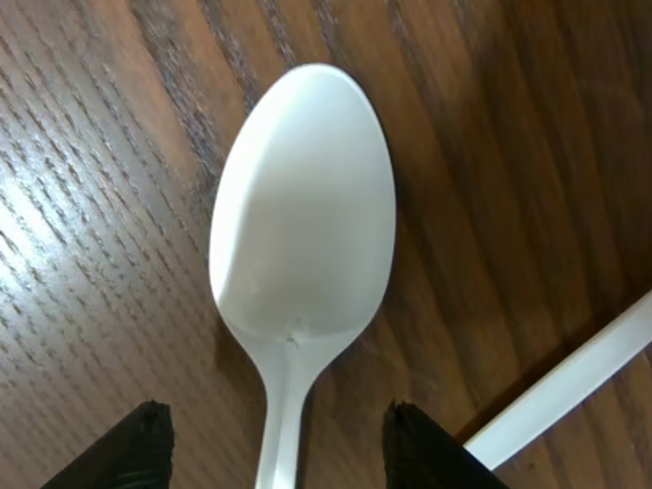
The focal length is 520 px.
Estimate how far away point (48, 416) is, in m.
0.122
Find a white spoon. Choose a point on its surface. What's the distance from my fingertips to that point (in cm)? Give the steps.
Where the fingertips would meet: pixel (266, 431), depth ≈ 9.5 cm
White spoon: pixel (305, 201), depth ≈ 10.7 cm
Ahead = object depth − fingertip depth = 10.7 − 9.5 = 1.2 cm
Right of the fingertips ≈ 0.8 cm
Down from the fingertips ≈ -4.3 cm
Total distance = √(ahead² + right² + down²) = √(1.2² + 0.8² + (-4.3)²) = 4.5 cm
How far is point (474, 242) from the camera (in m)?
0.111
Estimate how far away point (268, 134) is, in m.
0.102
